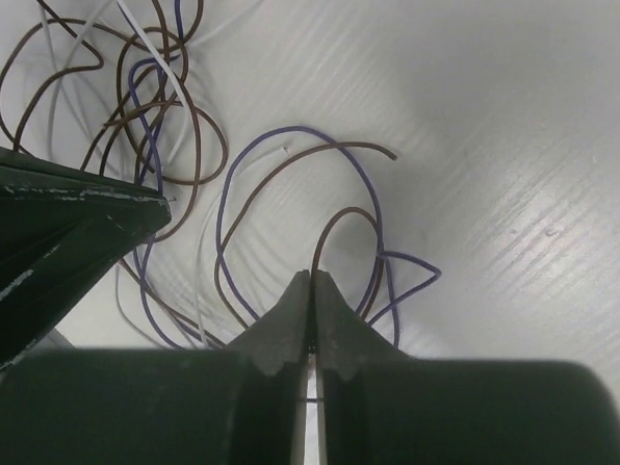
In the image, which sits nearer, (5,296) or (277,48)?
(5,296)

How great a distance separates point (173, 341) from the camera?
8.04 inches

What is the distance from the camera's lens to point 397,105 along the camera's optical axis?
14.9 centimetres

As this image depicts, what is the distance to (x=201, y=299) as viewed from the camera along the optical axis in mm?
196

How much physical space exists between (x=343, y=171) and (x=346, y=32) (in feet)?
0.163

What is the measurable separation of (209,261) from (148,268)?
35 mm

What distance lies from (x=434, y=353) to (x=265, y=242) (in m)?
0.085

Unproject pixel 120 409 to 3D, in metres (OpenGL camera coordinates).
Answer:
(-0.015, -0.014, -0.032)

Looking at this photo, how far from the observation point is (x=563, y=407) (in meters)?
0.031

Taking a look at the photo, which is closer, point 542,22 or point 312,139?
point 542,22

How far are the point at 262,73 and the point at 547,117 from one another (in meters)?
0.104

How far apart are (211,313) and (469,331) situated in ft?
0.383

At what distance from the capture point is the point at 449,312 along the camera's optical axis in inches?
6.37

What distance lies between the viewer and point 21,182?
116 mm

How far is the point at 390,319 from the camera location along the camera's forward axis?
170 mm

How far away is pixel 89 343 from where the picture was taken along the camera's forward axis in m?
0.227

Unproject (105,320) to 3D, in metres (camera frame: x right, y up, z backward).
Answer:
(-0.110, -0.047, -0.218)

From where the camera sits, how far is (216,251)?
7.32 inches

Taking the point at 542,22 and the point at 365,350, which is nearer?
the point at 365,350

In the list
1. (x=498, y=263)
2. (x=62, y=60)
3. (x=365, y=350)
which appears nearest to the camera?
(x=365, y=350)

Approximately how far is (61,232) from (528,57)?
0.165 meters

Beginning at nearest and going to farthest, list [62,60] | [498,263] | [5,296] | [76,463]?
[76,463] < [5,296] < [498,263] < [62,60]

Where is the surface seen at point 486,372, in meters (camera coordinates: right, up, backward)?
(0.015, -0.012, -0.033)
